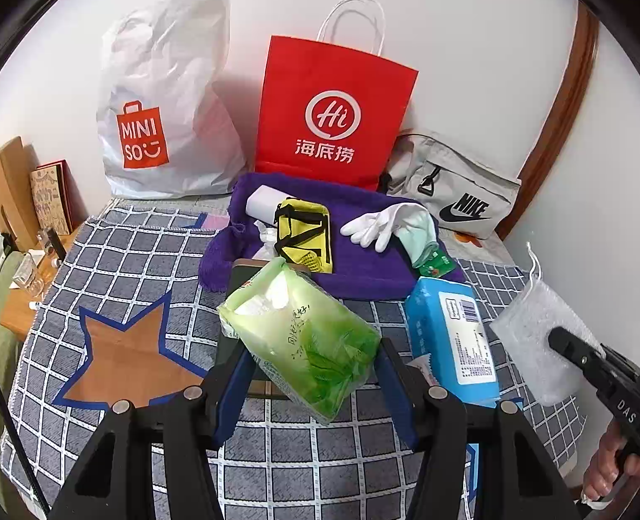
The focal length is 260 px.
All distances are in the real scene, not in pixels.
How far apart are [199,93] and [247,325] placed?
0.995ft

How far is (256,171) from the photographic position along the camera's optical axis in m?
0.431

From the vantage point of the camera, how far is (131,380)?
181 mm

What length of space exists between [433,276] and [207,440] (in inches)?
14.59

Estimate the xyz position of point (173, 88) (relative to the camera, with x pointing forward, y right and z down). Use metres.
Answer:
(0.226, -0.177, -0.216)

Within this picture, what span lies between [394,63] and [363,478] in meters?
0.521

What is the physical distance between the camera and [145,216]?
326mm

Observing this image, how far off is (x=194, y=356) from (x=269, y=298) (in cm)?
16.6

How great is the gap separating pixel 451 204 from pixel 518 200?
14.93 inches

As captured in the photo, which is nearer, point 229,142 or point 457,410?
point 457,410

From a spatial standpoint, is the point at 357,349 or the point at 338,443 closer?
the point at 357,349

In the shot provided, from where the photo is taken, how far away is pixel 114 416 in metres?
0.050

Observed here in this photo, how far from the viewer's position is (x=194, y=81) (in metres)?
0.233

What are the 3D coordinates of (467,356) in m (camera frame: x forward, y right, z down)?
(0.228, 0.158, 0.100)

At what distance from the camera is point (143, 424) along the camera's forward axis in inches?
2.22

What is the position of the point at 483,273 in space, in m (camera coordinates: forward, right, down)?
(0.441, 0.328, 0.021)

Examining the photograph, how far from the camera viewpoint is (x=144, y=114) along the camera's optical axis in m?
0.233

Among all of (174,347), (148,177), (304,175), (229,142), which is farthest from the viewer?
(304,175)

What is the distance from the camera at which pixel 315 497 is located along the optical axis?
153mm

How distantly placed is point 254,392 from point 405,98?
0.447 m

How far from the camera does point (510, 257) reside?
0.536 metres

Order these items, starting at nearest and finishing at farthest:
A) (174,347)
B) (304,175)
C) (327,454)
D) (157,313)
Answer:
(327,454)
(174,347)
(157,313)
(304,175)
